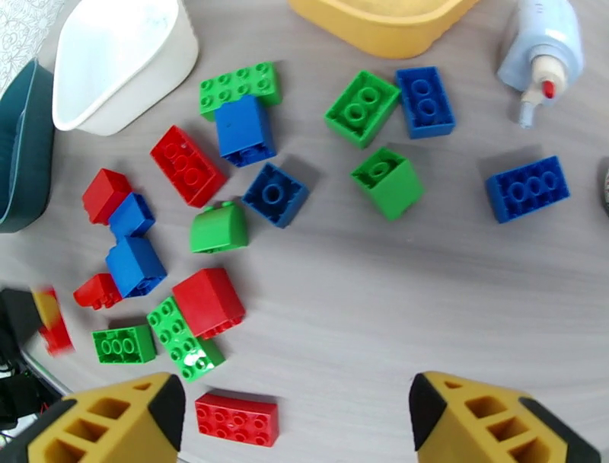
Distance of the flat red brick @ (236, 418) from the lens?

Estimated at 204 millimeters.

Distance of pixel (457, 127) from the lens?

Estimated at 203 millimeters.

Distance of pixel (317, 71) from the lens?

Estimated at 229 millimeters.

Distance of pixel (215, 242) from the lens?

Estimated at 203 millimeters.

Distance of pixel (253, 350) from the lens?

Estimated at 224 millimeters.

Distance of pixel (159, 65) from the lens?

Estimated at 210 millimeters.

